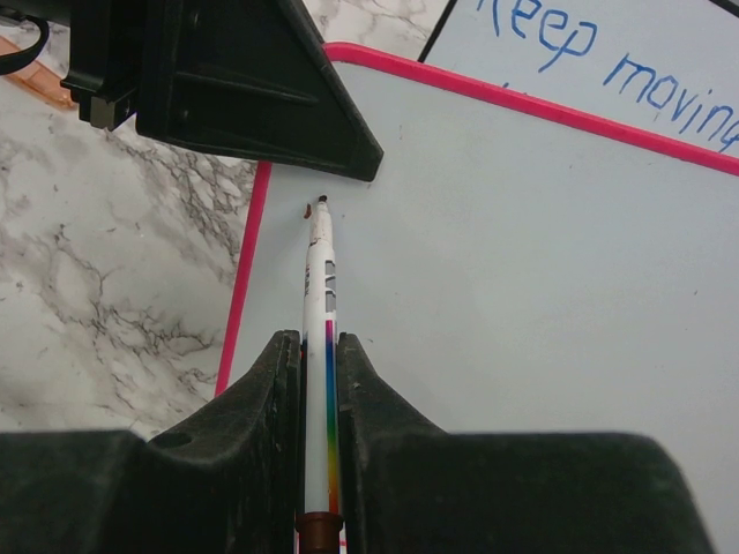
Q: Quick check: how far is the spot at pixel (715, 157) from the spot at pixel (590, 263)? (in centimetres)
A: approx. 6.1 centimetres
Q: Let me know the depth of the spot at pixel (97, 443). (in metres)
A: approx. 0.032 metres
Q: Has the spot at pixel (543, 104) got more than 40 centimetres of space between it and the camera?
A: no
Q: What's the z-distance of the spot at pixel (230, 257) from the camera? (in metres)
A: approx. 0.400 metres
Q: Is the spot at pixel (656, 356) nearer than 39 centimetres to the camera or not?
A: yes
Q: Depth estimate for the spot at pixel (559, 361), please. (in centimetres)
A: approx. 25.8 centimetres
